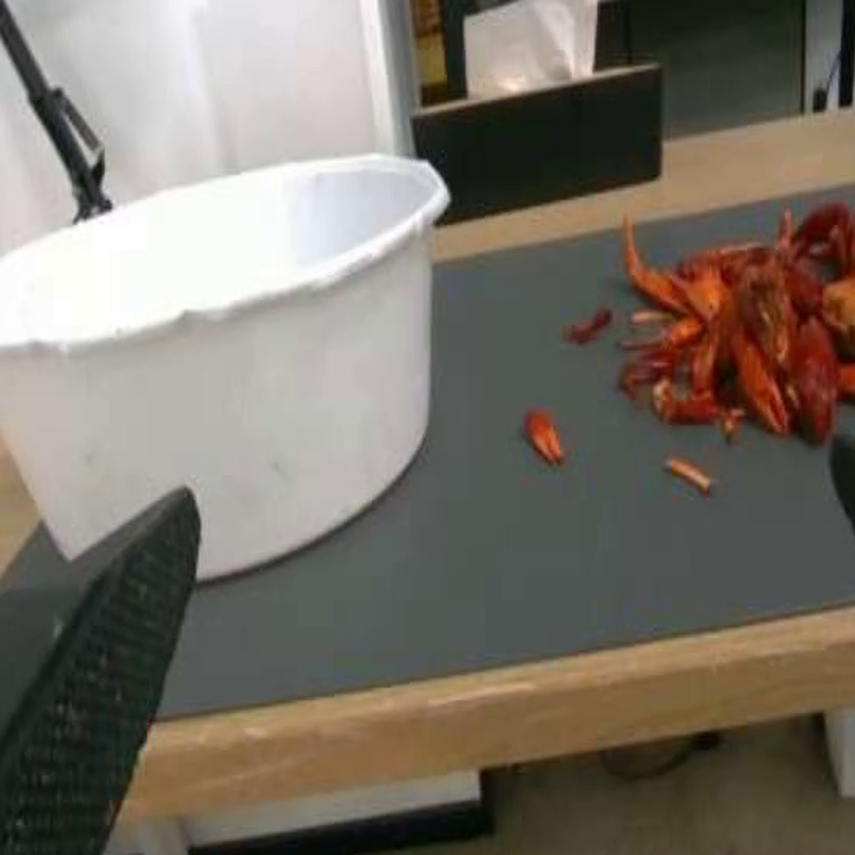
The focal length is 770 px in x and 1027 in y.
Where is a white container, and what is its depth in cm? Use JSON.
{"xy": [221, 339], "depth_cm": 28.9}
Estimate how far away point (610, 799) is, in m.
1.133
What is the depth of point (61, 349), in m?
0.279
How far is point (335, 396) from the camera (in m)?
0.320
